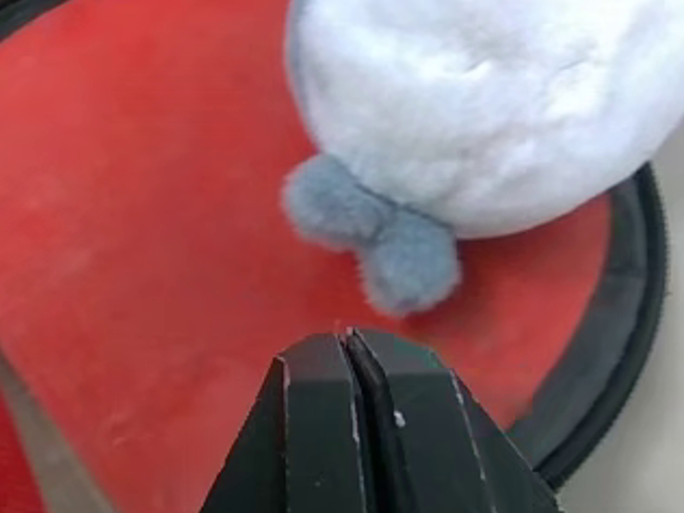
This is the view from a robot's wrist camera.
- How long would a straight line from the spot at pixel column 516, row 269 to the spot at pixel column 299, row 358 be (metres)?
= 0.103
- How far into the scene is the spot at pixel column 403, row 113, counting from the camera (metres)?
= 0.145
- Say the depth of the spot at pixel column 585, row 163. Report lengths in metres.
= 0.152
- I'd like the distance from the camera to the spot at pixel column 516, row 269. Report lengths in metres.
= 0.181
